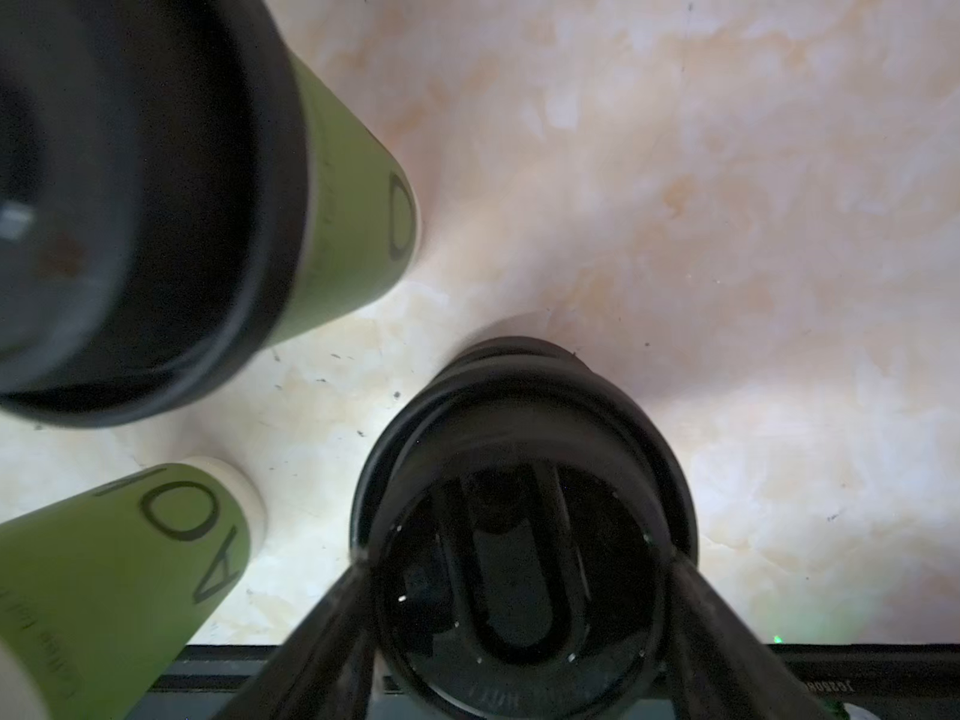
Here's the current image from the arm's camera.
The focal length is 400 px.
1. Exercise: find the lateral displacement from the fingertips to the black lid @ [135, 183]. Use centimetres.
left by 5.0 cm
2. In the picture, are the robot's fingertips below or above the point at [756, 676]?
above
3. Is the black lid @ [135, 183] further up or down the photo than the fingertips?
up
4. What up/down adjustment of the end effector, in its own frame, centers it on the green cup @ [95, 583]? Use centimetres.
down by 3.5 cm
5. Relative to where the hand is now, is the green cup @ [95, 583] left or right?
left
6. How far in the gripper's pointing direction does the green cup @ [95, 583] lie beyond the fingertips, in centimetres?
approximately 2.1 cm
